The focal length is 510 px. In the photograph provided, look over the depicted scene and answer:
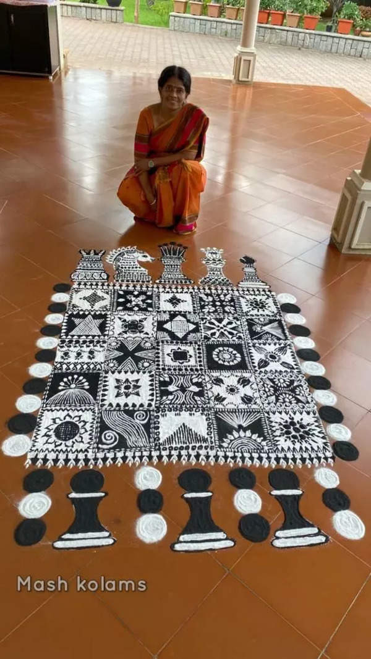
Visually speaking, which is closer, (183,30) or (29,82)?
(29,82)

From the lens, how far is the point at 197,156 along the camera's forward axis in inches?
148

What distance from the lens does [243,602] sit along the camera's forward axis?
1.66 metres

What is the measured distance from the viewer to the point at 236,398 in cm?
244

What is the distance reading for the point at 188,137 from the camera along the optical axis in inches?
144

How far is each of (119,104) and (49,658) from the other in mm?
6982

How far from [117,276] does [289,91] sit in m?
7.22

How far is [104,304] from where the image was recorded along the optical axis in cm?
304

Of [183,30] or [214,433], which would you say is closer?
[214,433]

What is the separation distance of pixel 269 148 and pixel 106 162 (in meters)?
2.02

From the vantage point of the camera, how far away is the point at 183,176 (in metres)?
3.72

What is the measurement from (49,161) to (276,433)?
382 cm

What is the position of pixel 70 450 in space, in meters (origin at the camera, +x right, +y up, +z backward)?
(-0.47, -0.49, -2.10)

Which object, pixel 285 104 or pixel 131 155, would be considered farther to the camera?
pixel 285 104

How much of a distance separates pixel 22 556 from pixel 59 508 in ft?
0.68

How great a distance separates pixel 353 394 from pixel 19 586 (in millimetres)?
1694

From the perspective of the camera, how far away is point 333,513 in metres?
1.96

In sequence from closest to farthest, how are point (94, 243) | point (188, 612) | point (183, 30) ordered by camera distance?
point (188, 612) < point (94, 243) < point (183, 30)

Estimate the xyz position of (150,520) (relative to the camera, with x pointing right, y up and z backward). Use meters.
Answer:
(-0.13, -0.70, -1.88)

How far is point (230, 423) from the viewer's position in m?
2.30

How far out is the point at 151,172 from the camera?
3.85 metres

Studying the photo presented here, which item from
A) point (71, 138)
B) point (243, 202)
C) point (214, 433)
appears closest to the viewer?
point (214, 433)

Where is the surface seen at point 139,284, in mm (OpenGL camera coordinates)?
(-292, 286, -3268)
